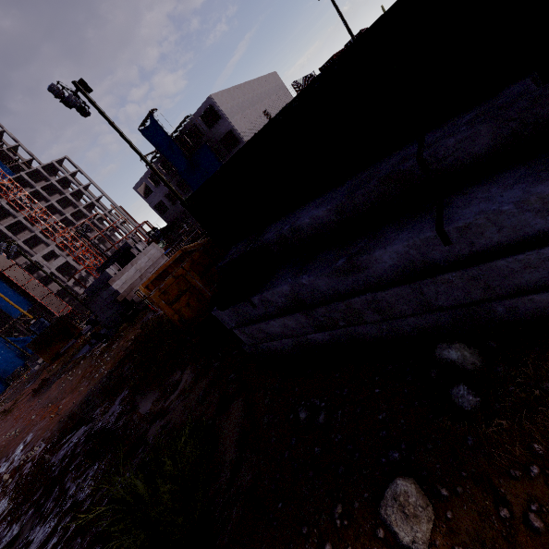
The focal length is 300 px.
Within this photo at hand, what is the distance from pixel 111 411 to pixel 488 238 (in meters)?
9.25

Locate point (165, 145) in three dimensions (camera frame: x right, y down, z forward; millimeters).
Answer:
(-16166, -19246, 43656)

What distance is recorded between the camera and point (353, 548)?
203 centimetres

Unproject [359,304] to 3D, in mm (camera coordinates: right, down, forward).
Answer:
(870, 302, 3014)

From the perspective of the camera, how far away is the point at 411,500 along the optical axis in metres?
1.96

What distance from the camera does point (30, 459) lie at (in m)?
9.24

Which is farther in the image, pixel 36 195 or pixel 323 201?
pixel 36 195

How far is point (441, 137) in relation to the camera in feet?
8.35

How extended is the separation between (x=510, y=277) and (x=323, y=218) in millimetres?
1746

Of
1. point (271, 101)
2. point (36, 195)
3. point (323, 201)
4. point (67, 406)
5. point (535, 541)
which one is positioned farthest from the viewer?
point (36, 195)

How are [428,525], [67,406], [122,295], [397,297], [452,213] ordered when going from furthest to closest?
1. [122,295]
2. [67,406]
3. [397,297]
4. [452,213]
5. [428,525]

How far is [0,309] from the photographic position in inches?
2282

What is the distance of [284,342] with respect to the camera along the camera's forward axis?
4.09 m

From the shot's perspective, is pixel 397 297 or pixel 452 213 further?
pixel 397 297

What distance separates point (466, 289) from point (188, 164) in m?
47.6

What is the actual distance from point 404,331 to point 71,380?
17.0 metres

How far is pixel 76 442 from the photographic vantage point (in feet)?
25.4

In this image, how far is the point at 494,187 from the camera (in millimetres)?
2177

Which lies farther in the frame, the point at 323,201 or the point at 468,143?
the point at 323,201

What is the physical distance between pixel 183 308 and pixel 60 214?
84675 mm

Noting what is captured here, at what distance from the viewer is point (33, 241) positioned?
218 ft

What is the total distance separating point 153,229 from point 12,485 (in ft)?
173

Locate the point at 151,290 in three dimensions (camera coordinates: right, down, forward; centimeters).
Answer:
(-391, 50, 938)
